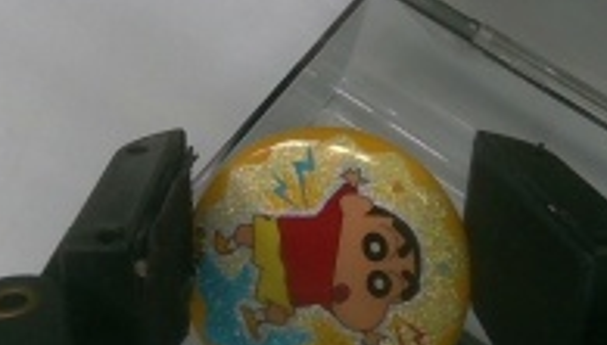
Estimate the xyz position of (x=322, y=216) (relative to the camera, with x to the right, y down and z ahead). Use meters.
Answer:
(0.002, 0.006, 0.088)

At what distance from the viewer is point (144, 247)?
0.229 ft

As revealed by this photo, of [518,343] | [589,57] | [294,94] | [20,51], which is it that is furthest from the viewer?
[589,57]

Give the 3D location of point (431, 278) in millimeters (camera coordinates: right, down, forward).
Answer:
(16, 13, 88)

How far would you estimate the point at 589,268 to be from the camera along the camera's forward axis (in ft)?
0.226

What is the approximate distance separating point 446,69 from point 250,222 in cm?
13.3

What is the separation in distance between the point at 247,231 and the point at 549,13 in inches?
7.71

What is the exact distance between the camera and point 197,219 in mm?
91

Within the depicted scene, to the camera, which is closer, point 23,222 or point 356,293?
point 356,293

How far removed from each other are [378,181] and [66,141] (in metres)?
0.137

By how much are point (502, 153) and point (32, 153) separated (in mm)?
151

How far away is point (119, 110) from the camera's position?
207 millimetres

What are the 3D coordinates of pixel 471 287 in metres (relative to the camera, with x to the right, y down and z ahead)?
(0.022, 0.015, 0.093)

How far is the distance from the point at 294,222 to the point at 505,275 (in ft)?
0.088

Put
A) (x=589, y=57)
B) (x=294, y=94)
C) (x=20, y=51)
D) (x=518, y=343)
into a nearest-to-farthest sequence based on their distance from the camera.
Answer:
(x=518, y=343) < (x=294, y=94) < (x=20, y=51) < (x=589, y=57)

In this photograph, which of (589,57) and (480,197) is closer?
(480,197)

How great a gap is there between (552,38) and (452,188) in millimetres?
75

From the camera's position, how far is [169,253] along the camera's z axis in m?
0.078

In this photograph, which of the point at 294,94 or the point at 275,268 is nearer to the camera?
the point at 275,268

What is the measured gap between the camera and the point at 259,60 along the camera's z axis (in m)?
0.222

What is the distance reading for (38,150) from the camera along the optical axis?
0.648ft

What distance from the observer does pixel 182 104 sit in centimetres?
21.1

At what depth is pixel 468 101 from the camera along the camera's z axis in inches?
8.22
